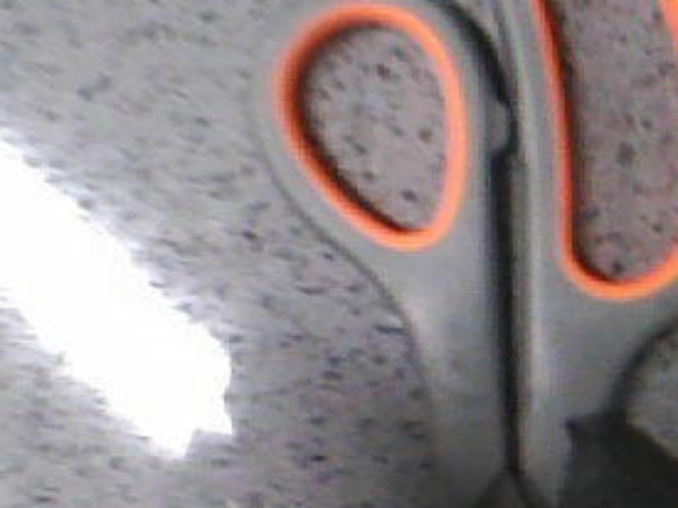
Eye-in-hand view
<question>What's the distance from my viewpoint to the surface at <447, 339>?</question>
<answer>20.0 cm</answer>
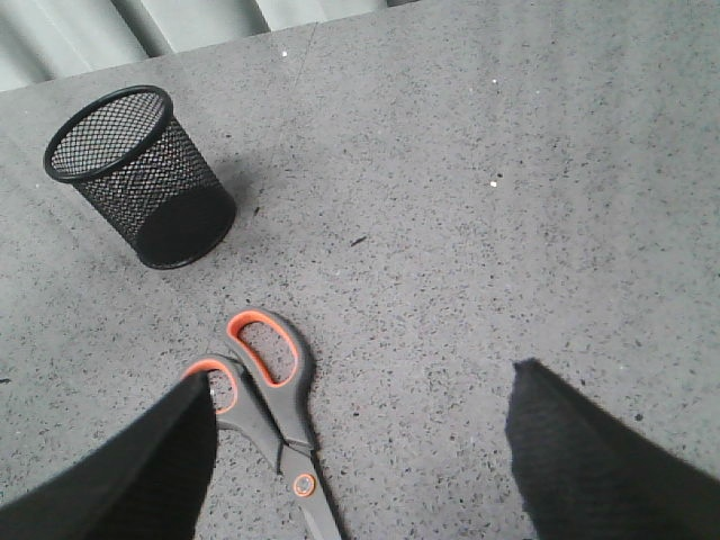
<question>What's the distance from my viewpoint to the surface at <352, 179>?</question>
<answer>40.7 cm</answer>
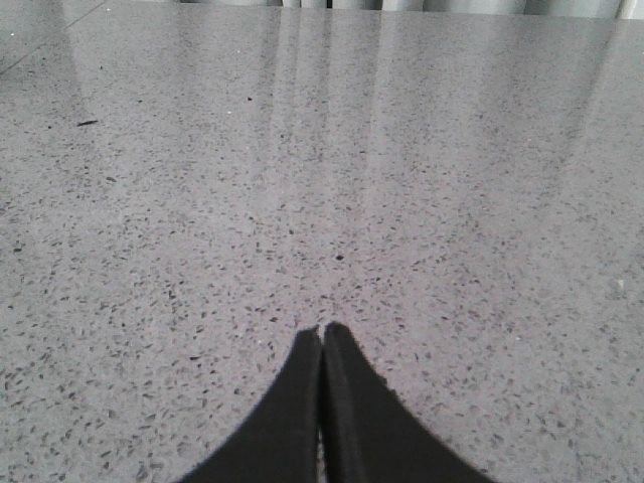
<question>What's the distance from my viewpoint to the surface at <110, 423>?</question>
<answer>14.8 cm</answer>
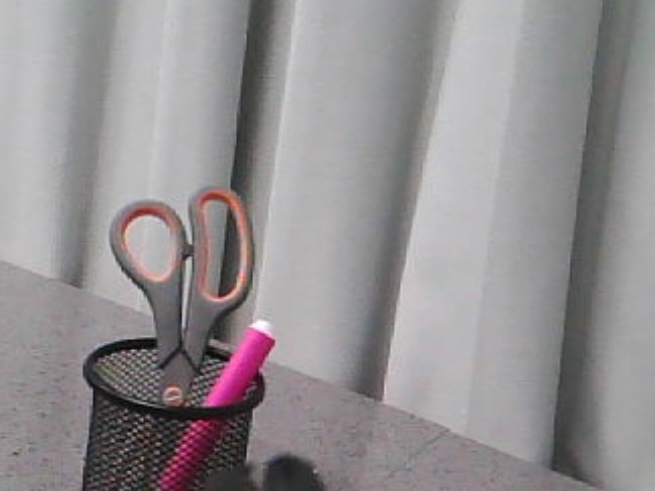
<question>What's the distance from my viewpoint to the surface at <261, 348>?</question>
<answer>48.7 cm</answer>
